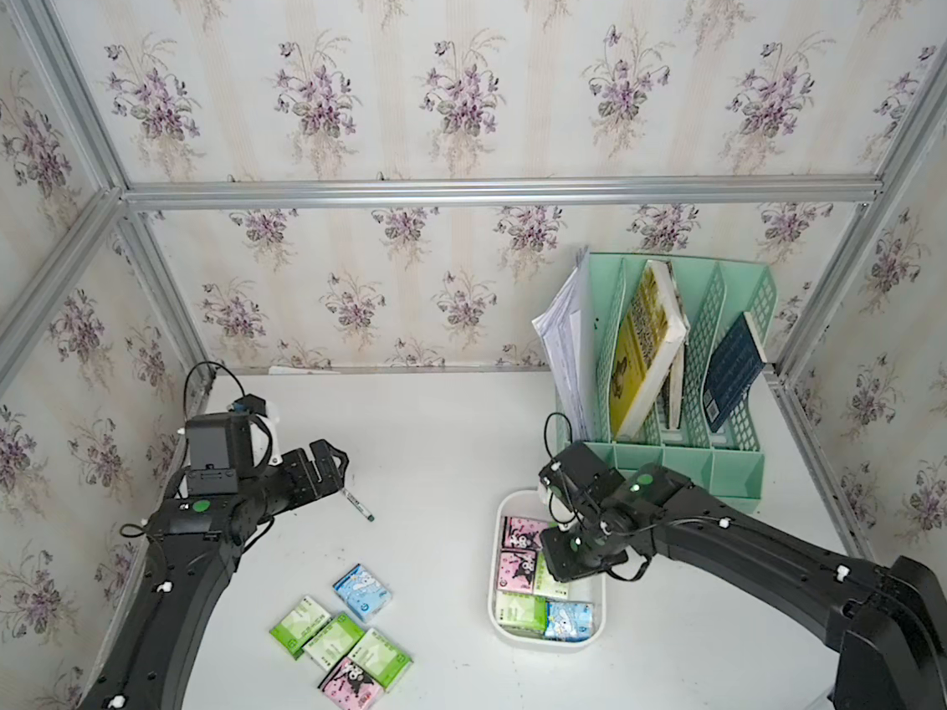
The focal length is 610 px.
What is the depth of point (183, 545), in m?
0.534
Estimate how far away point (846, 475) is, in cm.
110.6
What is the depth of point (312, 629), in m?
0.866
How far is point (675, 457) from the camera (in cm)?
100.3
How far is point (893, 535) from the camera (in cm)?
98.4
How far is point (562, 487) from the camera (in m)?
0.682
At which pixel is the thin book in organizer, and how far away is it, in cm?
(676, 389), 105.5 cm
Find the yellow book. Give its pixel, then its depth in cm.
(635, 388), 101.0 cm
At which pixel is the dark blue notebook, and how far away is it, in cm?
(727, 380), 108.7 cm
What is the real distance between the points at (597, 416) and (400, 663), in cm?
56.6
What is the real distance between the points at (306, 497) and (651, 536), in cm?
39.4
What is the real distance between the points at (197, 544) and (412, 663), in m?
0.429
